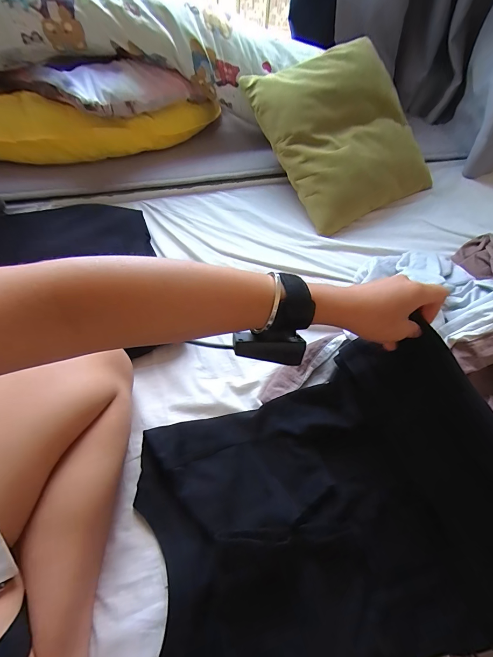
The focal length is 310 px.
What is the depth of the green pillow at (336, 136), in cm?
75.5
